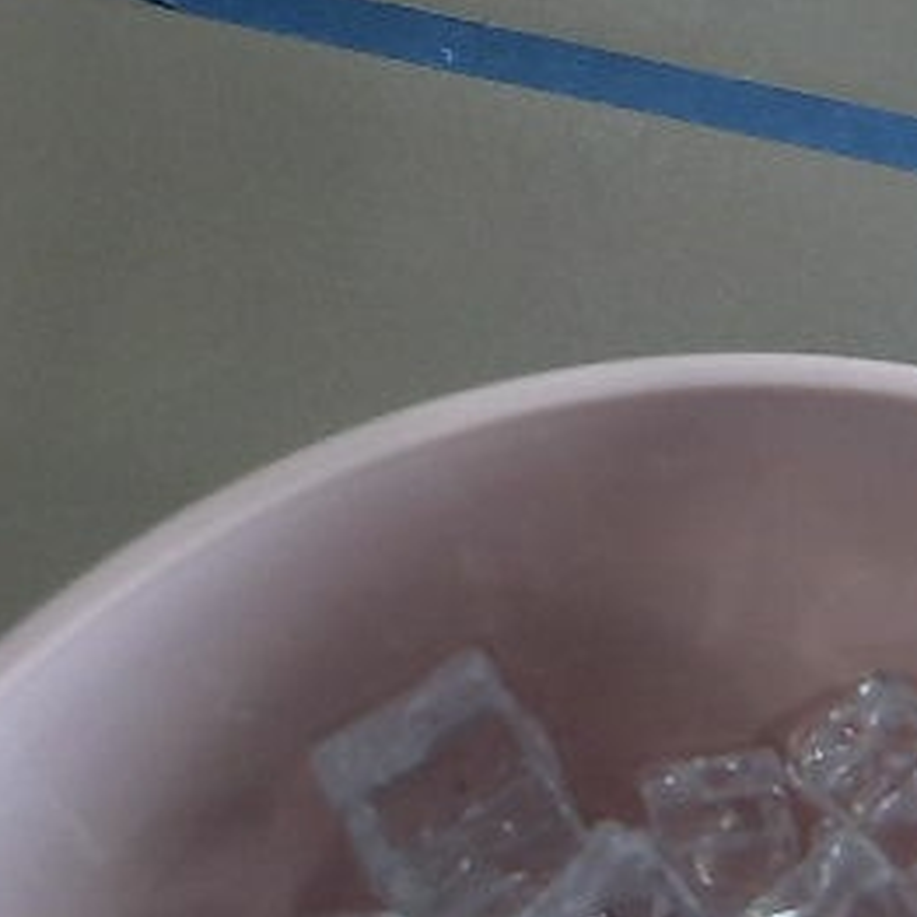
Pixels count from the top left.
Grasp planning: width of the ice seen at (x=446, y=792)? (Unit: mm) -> 27 millimetres
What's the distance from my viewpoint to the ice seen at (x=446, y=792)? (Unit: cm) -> 19.2 centimetres
